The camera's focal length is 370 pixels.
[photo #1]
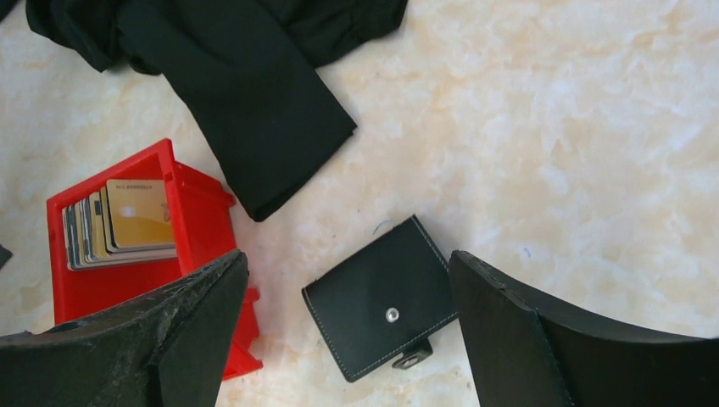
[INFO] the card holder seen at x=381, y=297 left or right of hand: right
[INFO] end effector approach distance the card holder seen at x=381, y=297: 4 centimetres
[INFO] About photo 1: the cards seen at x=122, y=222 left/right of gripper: left
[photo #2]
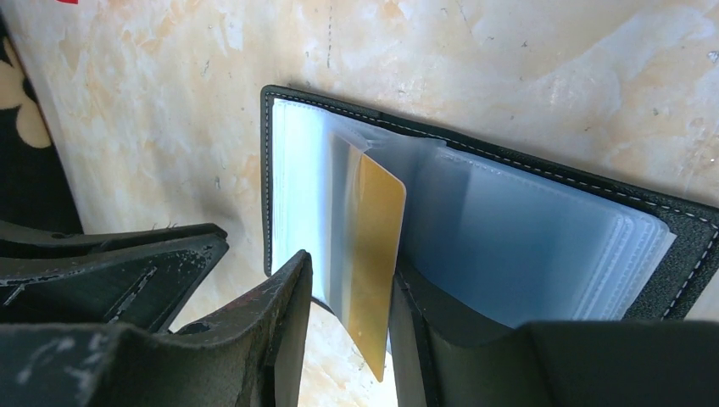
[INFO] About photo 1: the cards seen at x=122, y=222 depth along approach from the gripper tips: 9 centimetres
